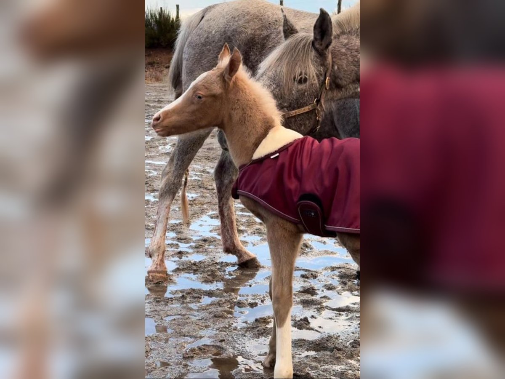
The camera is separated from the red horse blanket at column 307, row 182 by 236 centimetres.
